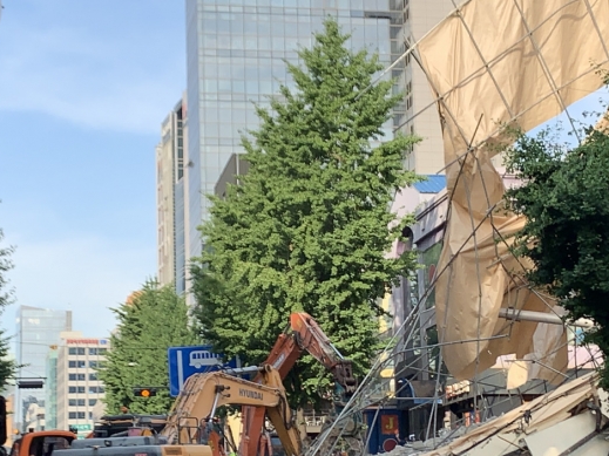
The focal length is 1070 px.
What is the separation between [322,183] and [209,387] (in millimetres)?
10483

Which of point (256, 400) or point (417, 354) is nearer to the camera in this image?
point (256, 400)

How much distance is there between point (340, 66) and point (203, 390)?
13457 millimetres

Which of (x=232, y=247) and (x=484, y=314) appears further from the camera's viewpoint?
(x=232, y=247)

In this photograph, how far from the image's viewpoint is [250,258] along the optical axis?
94.0ft

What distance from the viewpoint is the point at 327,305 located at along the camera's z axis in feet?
89.3

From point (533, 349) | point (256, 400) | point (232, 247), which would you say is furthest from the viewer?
point (232, 247)

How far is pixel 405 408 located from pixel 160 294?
65.3ft

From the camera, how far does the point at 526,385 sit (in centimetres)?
3018

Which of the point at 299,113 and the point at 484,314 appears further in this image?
the point at 299,113

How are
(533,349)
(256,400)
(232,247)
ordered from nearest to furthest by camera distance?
1. (256,400)
2. (533,349)
3. (232,247)

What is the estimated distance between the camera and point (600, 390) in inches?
681

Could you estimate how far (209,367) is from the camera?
89.7ft

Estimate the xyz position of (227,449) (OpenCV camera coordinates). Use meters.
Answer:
(-1.51, 4.33, 20.80)

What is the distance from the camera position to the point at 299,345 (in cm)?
2281

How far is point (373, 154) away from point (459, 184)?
6.73 m

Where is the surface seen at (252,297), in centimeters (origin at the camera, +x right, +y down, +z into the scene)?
(-136, 183, 2813)

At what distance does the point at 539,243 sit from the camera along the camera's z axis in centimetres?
1340

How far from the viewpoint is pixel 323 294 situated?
2721 centimetres

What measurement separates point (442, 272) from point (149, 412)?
106ft

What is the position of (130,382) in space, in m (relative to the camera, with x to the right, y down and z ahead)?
(-9.08, 8.10, 55.62)

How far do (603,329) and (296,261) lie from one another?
49.9 ft

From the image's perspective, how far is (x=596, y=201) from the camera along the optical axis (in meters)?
12.2
